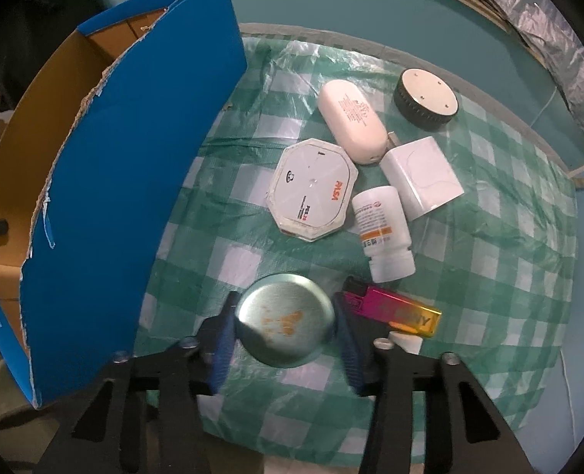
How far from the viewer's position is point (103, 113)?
70 mm

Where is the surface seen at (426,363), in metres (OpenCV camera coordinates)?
(0.049, 0.046, 0.067)

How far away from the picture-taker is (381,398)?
0.052 metres

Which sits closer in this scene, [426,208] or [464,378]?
[464,378]

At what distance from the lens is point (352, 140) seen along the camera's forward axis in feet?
0.486

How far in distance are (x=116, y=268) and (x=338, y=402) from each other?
0.180 metres

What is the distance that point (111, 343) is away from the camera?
119mm

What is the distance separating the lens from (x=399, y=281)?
156mm

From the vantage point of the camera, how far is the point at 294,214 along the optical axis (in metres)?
0.145

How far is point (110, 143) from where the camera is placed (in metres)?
0.083

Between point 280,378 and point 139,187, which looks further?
point 280,378

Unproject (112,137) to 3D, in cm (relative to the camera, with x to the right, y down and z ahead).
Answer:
(-8.6, -4.9, 8.2)

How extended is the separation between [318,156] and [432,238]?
10.7cm

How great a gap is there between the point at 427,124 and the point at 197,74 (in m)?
0.189

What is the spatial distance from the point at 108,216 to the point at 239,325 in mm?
90

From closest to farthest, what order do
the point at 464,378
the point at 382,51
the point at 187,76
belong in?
the point at 464,378, the point at 187,76, the point at 382,51

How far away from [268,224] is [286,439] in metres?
0.173

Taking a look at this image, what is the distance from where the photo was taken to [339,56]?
0.617ft

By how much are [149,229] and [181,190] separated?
1.69 inches

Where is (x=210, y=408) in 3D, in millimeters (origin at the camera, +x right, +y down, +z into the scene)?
(-63, 136, 144)

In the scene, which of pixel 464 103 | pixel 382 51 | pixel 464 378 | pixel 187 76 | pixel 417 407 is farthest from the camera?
pixel 382 51

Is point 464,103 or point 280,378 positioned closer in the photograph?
point 280,378

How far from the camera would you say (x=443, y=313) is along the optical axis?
151 millimetres
